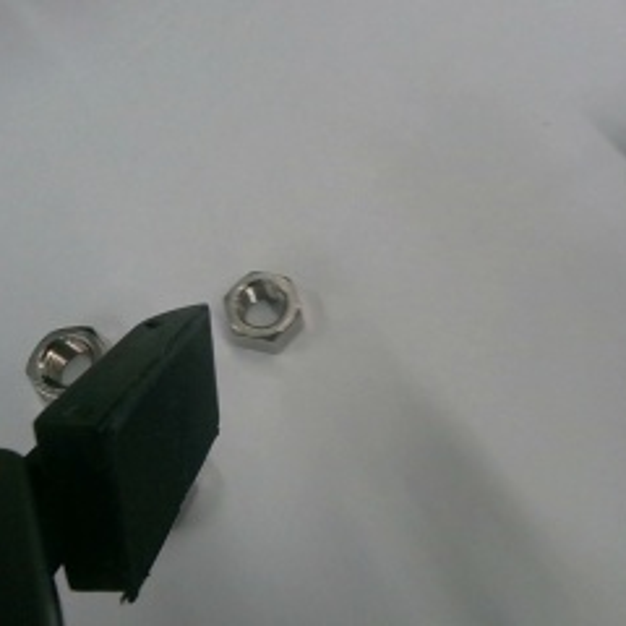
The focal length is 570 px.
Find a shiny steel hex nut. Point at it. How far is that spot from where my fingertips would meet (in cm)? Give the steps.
Where the fingertips would meet: at (422, 345), depth ≈ 11.2 cm
Shiny steel hex nut: at (262, 301), depth ≈ 17.8 cm
Ahead = object depth − fingertip depth = 17.8 − 11.2 = 6.6 cm
Right of the fingertips ≈ -4.5 cm
Down from the fingertips ≈ -1.0 cm
Distance = √(ahead² + right² + down²) = √(6.6² + (-4.5)² + (-1.0)²) = 8.1 cm
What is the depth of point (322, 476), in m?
0.158
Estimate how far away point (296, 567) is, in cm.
14.8
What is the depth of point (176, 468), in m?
0.082
